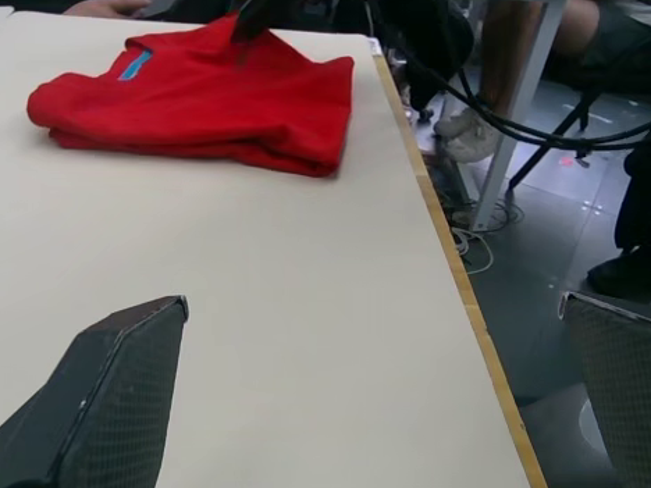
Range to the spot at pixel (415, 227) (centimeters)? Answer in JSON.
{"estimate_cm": 36.3}
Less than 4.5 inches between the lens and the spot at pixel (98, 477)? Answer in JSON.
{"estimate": true}
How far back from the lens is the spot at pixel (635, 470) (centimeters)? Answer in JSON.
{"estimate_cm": 8.0}
